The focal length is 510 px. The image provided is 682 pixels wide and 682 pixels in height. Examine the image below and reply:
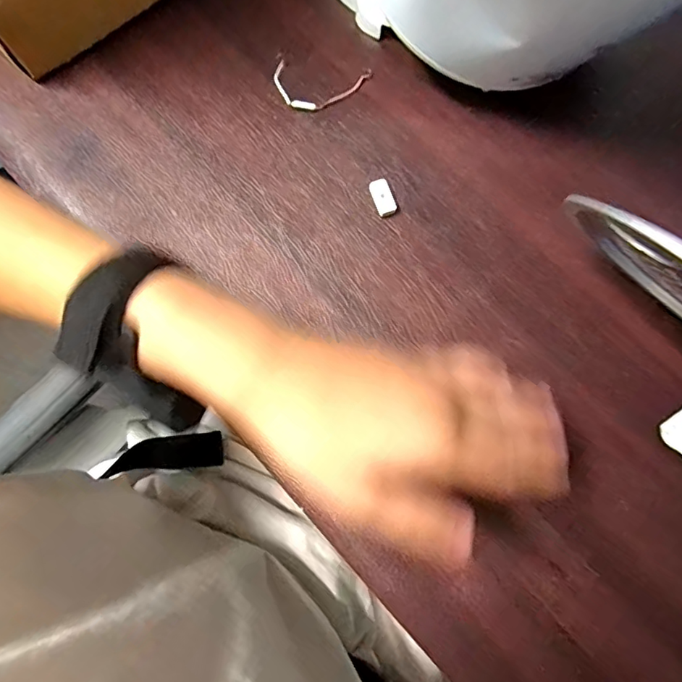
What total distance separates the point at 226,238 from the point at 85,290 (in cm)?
15.6

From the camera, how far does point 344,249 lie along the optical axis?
361 millimetres

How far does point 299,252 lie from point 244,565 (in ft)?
0.73

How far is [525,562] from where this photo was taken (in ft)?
1.03

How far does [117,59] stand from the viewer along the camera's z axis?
404mm

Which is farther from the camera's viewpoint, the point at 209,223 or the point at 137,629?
the point at 209,223

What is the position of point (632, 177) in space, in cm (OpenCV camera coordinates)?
(21.1, -11.9, 37.3)

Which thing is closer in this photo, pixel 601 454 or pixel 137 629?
pixel 137 629

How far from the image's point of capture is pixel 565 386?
0.34m

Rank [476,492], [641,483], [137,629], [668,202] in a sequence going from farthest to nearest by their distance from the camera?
[668,202] → [641,483] → [137,629] → [476,492]

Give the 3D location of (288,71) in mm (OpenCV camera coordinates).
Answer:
(-40, -207, 395)

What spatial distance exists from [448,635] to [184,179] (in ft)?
1.15

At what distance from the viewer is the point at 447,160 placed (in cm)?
37.9

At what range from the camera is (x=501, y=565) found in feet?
1.03

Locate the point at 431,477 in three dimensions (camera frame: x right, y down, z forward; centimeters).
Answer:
(3.9, 5.8, 22.0)

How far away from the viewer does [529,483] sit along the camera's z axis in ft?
0.77

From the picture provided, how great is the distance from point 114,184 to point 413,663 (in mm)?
460

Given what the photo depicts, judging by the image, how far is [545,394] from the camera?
283 millimetres

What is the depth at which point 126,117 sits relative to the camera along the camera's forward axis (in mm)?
386

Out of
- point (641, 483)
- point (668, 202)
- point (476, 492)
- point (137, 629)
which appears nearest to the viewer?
point (476, 492)

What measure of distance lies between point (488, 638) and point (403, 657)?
171 millimetres

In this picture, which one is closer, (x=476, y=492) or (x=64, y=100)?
(x=476, y=492)

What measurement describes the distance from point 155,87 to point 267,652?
0.40 meters
